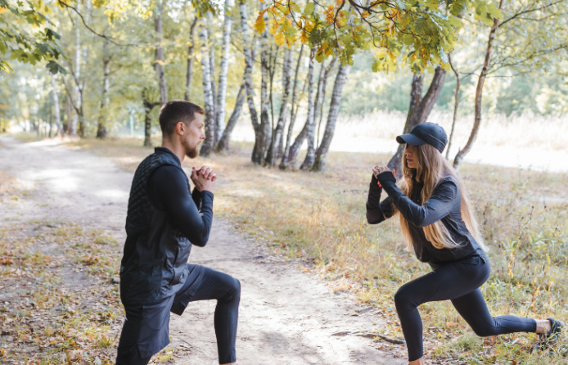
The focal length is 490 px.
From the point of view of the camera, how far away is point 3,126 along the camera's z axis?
62.0m

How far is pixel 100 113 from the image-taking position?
30267 mm

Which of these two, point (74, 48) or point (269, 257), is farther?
point (74, 48)

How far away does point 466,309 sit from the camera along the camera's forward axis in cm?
388

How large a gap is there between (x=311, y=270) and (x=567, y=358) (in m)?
3.51

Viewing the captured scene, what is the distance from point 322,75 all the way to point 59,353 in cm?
1559

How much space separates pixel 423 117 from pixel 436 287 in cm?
876

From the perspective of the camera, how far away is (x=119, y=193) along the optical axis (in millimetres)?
12737

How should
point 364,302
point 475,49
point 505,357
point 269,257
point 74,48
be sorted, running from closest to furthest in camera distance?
1. point 505,357
2. point 364,302
3. point 269,257
4. point 475,49
5. point 74,48

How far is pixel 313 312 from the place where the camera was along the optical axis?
563 centimetres

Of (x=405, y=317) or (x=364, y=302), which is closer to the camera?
(x=405, y=317)

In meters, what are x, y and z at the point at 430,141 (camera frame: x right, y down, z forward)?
(1.15, -0.32, 3.83)

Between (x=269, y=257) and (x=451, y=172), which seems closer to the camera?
(x=451, y=172)

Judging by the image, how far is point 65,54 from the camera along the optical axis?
18.5 ft

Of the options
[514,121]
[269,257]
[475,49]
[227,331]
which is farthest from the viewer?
[514,121]

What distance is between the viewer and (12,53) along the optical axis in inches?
202

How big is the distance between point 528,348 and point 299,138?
13.3m

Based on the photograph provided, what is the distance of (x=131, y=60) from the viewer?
2823 cm

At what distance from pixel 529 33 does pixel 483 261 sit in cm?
868

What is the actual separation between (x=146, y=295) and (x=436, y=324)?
133 inches

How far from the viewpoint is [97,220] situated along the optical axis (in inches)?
385

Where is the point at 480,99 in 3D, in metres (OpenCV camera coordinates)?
(3.79, -1.60, 9.48)

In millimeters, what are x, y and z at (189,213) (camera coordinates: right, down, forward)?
(-541, 177, 2801)
